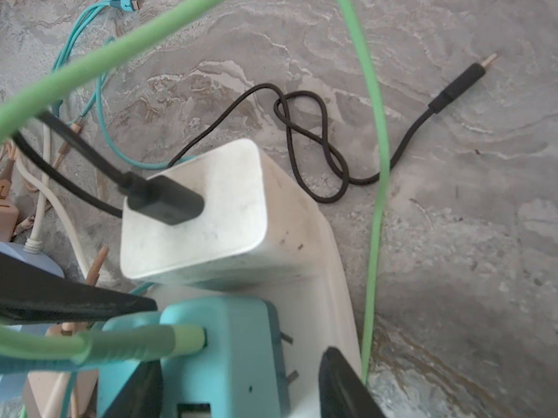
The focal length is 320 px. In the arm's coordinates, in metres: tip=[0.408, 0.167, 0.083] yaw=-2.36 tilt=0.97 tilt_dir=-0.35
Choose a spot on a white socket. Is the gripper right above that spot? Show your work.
White socket: at (323, 326)
Where the gripper would land: (229, 368)
Gap right in the picture: about 0.018 m
Gap up in the picture: about 0.011 m
Picture right, in the arm's axes = (cos(yaw), sin(yaw)) = (cos(-2.36), sin(-2.36)) = (-0.710, -0.704)
Picture up, in the arm's axes = (-sin(yaw), cos(yaw)) = (0.704, -0.710)
Move = gap right * picture right + gap up * picture up = 0.018 * (-0.710, -0.704) + 0.011 * (0.704, -0.710) = (-0.005, -0.020) m
New position = tip + move = (0.408, 0.167) + (-0.005, -0.020) = (0.403, 0.147) m
Distance to move = sqrt((-0.005)^2 + (-0.020)^2) = 0.021 m
Lined up (within 0.02 m)? 0.021 >= 0.02, so no
